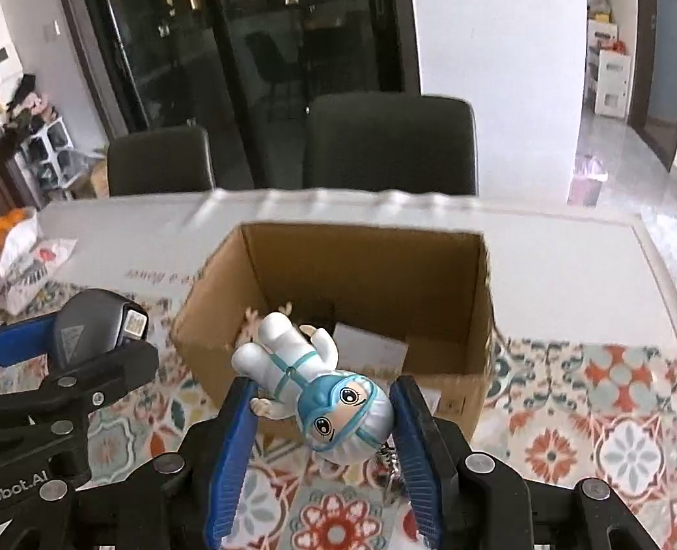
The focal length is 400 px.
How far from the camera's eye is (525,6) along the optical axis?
3.268 feet

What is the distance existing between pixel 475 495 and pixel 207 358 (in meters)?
0.25

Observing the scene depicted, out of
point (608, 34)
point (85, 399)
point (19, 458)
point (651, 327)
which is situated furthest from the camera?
point (608, 34)

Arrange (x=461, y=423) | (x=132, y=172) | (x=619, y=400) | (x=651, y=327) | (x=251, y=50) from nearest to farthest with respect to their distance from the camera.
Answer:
(x=461, y=423) < (x=619, y=400) < (x=651, y=327) < (x=132, y=172) < (x=251, y=50)

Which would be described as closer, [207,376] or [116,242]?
[207,376]

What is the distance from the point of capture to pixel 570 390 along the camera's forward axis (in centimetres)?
35.8

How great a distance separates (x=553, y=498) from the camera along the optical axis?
0.07 m

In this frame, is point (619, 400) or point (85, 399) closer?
point (85, 399)

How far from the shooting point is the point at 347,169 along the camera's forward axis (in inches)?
33.49

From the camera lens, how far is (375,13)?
4.012 feet

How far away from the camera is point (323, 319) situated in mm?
425

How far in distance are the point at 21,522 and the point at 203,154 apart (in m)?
0.85

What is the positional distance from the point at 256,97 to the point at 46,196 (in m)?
1.41

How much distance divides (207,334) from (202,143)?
603 mm

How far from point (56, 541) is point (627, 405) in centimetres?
46.3

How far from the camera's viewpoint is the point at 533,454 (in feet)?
1.04

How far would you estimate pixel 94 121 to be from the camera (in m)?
1.73

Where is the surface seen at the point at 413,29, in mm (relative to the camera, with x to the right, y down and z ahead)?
(258, -831, 1162)

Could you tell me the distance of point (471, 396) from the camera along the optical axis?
235 mm

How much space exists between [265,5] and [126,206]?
105.0cm

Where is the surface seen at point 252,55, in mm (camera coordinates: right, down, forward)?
(-347, -917, 1468)

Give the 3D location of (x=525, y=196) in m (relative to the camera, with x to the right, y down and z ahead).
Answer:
(0.752, -0.317, 1.476)

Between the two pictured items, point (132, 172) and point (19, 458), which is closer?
point (19, 458)
